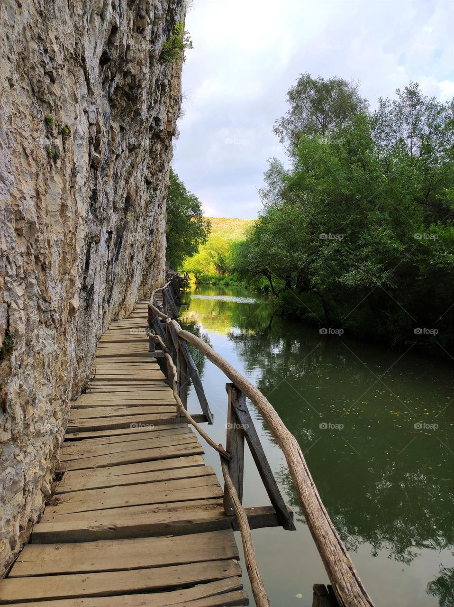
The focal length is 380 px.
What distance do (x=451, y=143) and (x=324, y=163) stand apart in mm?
4587

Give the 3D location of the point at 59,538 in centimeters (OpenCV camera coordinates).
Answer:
(-98, 138, 222)

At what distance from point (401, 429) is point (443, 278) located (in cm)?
591

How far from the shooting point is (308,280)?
19016 millimetres

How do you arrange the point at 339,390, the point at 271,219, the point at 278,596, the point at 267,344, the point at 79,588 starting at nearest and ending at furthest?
1. the point at 79,588
2. the point at 278,596
3. the point at 339,390
4. the point at 267,344
5. the point at 271,219

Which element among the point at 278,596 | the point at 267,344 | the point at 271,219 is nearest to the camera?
the point at 278,596

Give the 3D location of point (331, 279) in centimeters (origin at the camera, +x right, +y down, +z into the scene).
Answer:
(380, -89, 1382)

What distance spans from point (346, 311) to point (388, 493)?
10871 millimetres

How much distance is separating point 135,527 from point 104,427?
1615 mm

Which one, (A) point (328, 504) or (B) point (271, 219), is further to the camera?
(B) point (271, 219)

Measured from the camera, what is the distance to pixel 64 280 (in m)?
2.81

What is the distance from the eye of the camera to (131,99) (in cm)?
627

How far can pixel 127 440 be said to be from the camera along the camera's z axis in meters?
3.54

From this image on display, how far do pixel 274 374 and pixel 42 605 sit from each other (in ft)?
28.4

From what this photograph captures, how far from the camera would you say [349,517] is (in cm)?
459

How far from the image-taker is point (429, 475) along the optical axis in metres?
5.44

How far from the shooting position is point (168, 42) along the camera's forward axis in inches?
327

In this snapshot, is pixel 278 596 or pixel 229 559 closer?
pixel 229 559

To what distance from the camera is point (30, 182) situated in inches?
83.3

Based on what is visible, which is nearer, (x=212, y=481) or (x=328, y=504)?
(x=212, y=481)

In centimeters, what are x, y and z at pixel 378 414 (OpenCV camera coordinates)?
(297, 218, 741)

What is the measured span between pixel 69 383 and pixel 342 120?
24754 mm

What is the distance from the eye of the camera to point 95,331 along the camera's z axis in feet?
18.4
